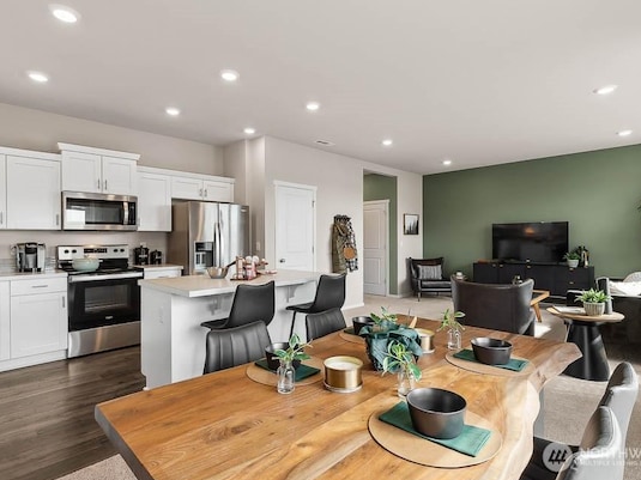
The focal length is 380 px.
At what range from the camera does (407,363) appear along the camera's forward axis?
1.21 meters

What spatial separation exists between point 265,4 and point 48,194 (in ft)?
10.6

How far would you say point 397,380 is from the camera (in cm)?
137

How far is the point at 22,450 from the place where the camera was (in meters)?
2.26

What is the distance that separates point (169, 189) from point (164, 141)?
821 millimetres

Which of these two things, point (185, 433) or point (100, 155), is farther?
point (100, 155)

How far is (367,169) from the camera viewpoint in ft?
23.8

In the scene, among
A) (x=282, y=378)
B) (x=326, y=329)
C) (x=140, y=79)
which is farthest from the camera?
(x=140, y=79)

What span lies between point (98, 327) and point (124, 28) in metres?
3.09

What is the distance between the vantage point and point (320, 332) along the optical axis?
2.29 m

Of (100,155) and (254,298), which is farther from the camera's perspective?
(100,155)

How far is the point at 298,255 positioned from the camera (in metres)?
5.85

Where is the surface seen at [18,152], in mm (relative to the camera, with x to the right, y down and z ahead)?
(-3133, -907, 3772)

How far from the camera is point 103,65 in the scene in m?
3.10

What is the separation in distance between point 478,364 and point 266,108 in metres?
3.55

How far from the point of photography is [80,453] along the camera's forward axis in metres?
2.26

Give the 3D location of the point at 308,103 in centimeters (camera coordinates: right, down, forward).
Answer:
(-14, -149, 409)

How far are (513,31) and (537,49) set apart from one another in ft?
1.40

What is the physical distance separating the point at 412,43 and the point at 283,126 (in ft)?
7.58

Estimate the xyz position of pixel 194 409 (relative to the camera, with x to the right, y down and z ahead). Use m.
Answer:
(-0.39, 0.53, 1.15)

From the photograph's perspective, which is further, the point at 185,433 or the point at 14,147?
the point at 14,147

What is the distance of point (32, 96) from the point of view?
148 inches

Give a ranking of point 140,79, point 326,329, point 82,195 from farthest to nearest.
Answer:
1. point 82,195
2. point 140,79
3. point 326,329
